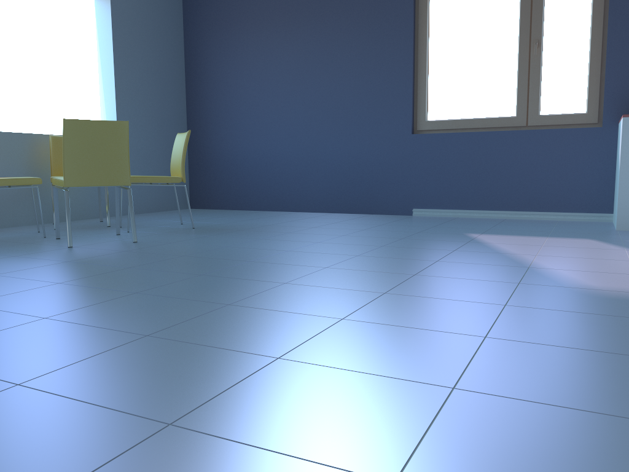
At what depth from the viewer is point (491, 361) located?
119cm

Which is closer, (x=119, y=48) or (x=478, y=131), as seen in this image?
(x=478, y=131)

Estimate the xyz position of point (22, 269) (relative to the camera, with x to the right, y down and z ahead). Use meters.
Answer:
(-1.26, 0.14, 2.35)

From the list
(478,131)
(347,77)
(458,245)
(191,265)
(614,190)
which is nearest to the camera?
(191,265)

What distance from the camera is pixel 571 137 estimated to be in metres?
4.19

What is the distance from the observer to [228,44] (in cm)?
549

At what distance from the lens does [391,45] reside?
15.6 ft

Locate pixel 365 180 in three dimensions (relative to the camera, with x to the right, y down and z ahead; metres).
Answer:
(0.46, -0.50, 5.00)

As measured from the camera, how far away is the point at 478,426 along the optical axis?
2.91ft

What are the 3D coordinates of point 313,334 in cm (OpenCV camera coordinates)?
(0, 25, 139)

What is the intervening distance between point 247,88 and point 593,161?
10.5ft

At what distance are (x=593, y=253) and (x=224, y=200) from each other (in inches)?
153

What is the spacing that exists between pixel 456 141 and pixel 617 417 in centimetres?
389

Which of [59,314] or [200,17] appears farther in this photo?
[200,17]

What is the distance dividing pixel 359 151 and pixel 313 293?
10.9ft

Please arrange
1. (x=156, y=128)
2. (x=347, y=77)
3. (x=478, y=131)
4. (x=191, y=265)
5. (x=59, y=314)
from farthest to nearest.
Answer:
(x=156, y=128) > (x=347, y=77) > (x=478, y=131) > (x=191, y=265) > (x=59, y=314)

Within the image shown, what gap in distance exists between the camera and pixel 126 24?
16.5ft

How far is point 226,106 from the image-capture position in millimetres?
5589

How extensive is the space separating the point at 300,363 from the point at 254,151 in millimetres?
4496

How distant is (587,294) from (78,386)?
155cm

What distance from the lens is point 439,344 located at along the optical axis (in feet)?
4.27

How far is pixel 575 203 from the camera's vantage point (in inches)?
167

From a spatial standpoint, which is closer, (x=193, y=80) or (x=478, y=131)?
(x=478, y=131)
